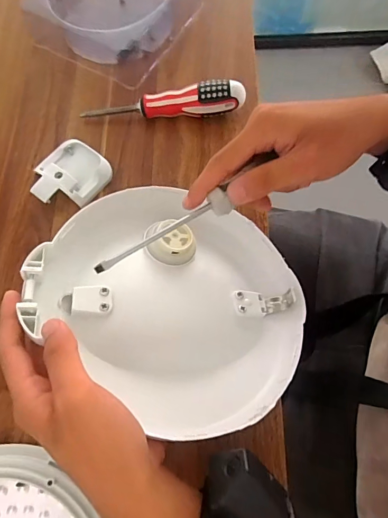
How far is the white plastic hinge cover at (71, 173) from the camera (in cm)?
40.2
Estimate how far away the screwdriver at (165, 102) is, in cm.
41.5
